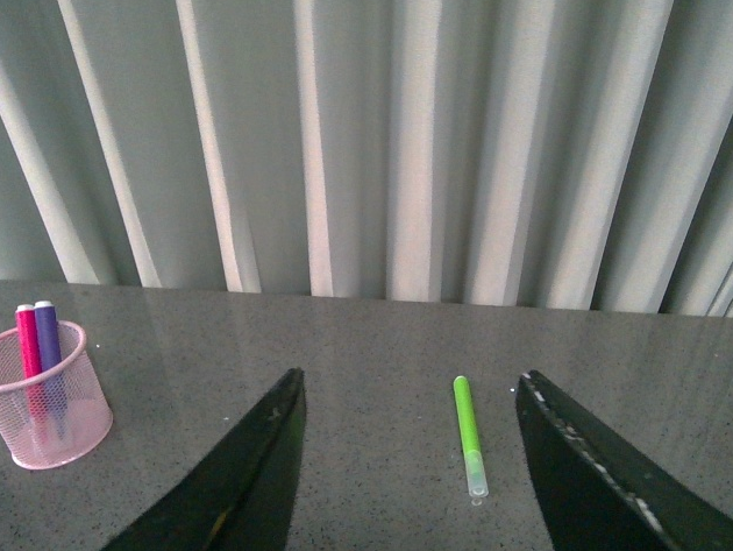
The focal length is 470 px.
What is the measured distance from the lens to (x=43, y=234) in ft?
2.27

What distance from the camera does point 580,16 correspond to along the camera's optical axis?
0.48 m

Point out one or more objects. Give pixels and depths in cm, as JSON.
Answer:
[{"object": "cup", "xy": [49, 395], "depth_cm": 36.9}, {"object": "green marker", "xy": [469, 432], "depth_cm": 42.0}]

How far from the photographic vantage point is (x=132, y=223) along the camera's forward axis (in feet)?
2.05

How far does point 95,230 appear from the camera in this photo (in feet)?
2.21

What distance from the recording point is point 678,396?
1.567ft

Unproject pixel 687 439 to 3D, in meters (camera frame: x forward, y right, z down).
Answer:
(0.427, 0.299, 0.153)

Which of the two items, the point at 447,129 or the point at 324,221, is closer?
the point at 447,129

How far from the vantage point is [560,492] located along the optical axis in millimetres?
80

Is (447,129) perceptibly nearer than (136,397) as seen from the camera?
No

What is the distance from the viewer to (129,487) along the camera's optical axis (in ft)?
1.26

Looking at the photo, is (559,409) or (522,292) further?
(522,292)

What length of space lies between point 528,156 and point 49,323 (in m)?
0.51

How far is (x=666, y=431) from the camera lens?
436 millimetres

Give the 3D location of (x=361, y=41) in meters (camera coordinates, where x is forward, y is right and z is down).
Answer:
(0.517, -0.006, -0.261)

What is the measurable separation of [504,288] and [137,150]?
50.5 cm

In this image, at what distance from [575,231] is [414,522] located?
0.40 meters

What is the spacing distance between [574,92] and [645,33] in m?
0.09
